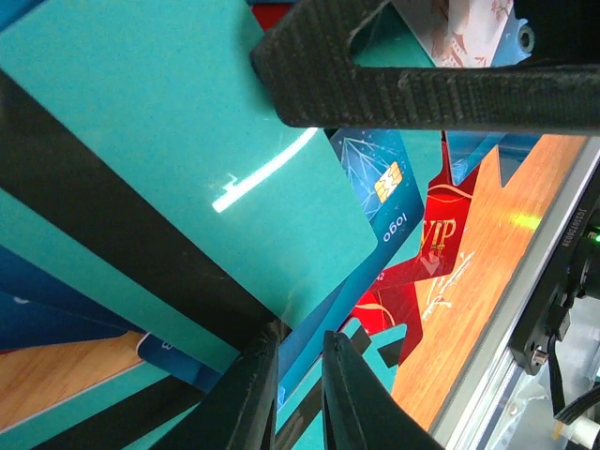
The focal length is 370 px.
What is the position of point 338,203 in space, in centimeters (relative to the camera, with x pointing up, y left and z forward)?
(0.5, -1.1, 9.5)

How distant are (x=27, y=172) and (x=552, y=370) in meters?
0.326

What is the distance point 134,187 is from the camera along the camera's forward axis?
0.209ft

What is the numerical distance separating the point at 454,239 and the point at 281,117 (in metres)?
0.116

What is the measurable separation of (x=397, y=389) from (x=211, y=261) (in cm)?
12.3

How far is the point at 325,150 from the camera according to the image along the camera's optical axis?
0.282 feet

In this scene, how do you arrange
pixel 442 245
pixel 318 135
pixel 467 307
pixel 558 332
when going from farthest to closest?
pixel 558 332, pixel 467 307, pixel 442 245, pixel 318 135

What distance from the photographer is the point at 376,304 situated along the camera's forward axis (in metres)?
0.129

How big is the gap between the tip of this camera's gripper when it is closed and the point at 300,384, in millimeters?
24

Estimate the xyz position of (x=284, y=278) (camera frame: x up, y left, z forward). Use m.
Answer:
(-0.014, 0.003, 0.092)

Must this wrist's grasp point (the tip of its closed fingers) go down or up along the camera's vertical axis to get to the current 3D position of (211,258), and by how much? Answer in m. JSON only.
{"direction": "up", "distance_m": 0.026}

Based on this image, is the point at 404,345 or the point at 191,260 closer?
the point at 191,260

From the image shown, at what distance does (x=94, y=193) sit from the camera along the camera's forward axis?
0.060 meters

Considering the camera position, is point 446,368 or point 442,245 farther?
point 446,368

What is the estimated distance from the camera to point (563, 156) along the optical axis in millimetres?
227

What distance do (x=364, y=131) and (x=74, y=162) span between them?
0.219 feet

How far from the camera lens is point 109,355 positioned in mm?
73

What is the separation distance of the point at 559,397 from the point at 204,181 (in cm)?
29.0

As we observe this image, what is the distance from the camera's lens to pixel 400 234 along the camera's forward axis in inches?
4.89

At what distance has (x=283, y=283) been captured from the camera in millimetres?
93

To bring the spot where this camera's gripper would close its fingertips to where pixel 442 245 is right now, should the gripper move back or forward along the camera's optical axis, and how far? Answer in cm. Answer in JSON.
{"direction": "forward", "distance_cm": 5.5}

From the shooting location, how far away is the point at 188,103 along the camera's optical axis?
2.54 inches

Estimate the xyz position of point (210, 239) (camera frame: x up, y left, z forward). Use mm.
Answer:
(-4, 18, 76)

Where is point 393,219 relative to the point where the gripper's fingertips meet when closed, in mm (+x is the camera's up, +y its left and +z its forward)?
(35, -30, 22)

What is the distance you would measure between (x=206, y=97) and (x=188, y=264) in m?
0.033

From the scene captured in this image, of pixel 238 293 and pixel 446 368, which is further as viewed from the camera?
pixel 446 368

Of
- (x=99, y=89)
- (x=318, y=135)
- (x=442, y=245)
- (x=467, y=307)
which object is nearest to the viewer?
(x=99, y=89)
